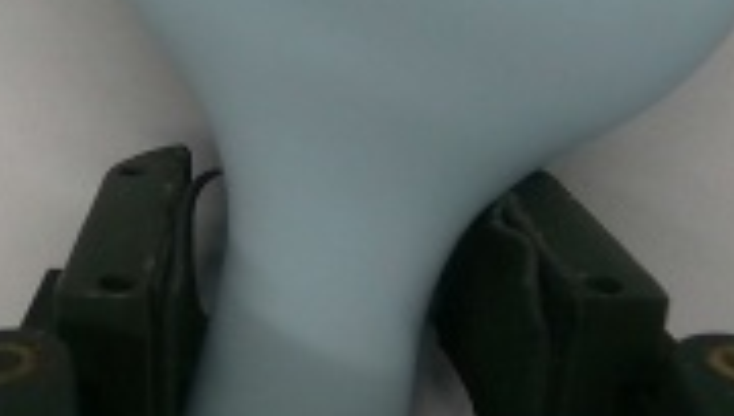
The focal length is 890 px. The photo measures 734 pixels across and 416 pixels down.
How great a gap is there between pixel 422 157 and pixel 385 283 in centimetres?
1.2

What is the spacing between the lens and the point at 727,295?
117 mm

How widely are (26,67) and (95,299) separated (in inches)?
2.15

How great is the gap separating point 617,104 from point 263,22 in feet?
0.107

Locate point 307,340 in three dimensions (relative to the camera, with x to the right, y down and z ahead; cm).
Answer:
(-0.6, 1.2, 8.2)

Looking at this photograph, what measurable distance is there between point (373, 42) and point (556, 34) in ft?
0.051

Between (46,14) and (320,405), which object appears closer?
(320,405)

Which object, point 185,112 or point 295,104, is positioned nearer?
point 295,104

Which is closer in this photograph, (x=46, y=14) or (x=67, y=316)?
(x=67, y=316)

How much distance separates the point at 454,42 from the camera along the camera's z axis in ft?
0.255

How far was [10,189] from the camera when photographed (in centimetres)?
11.0

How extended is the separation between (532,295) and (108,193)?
4.1 cm

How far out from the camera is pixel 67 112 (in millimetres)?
112

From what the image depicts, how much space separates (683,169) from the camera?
119 mm

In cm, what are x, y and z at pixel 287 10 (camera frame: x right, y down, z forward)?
(-0.7, -1.7, 7.7)

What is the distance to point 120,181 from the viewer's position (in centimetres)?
8.8

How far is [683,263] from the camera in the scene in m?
0.117

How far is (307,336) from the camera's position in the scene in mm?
82

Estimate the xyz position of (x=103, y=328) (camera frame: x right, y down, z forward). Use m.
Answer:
(-0.021, 0.010, 0.069)

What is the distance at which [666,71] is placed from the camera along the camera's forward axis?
82 millimetres
